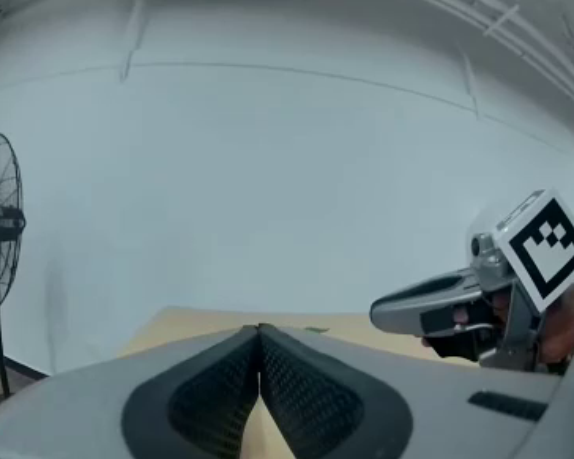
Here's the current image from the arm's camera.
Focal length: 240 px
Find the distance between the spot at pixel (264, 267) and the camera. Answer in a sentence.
The estimated depth of the spot at pixel (264, 267) from the camera is 1.22 m.
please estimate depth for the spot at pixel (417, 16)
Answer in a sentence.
The spot at pixel (417, 16) is at a depth of 1.53 m.
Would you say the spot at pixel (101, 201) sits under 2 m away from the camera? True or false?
True.
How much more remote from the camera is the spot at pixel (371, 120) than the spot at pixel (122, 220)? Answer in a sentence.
From the camera, the spot at pixel (371, 120) is more distant than the spot at pixel (122, 220) by 0.29 m.
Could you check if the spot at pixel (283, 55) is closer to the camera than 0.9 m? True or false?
False.
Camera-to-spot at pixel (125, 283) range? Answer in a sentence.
The spot at pixel (125, 283) is at a depth of 1.07 m.
